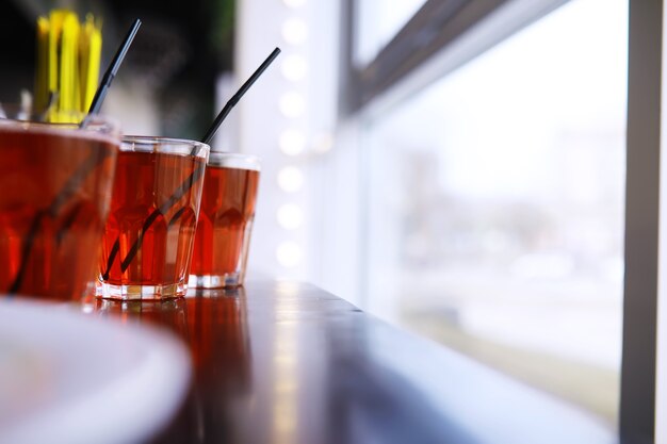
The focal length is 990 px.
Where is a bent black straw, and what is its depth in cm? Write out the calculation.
Pixel: (83, 167)
Endpoints: (13, 293), (139, 20)
Size in the image = sqrt((139 - 13)^2 + (293 - 20)^2) = 301 px
Real size ≈ 15.0 cm
Distance = focal length * real size / size in the image = 990 * 15.0 / 301 = 49.3 cm
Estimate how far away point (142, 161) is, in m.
0.60
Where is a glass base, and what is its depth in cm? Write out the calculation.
Pixel: (141, 292)
Endpoints: (95, 292), (186, 290)
Size in the image = sqrt((186 - 95)^2 + (292 - 290)^2) = 91 px
Real size ≈ 5.7 cm
Distance = focal length * real size / size in the image = 990 * 5.7 / 91 = 62.0 cm
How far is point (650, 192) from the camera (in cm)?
71.2
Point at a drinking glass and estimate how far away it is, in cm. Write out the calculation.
Pixel: (152, 217)
Endpoints: (135, 298), (169, 138)
Size in the image = sqrt((169 - 135)^2 + (298 - 138)^2) = 164 px
Real size ≈ 10.2 cm
Distance = focal length * real size / size in the image = 990 * 10.2 / 164 = 61.6 cm
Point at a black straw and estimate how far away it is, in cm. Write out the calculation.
Pixel: (188, 180)
Endpoints: (107, 278), (277, 48)
Size in the image = sqrt((277 - 107)^2 + (278 - 48)^2) = 286 px
Real size ≈ 18.0 cm
Distance = focal length * real size / size in the image = 990 * 18.0 / 286 = 62.3 cm
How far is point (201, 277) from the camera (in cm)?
69.5
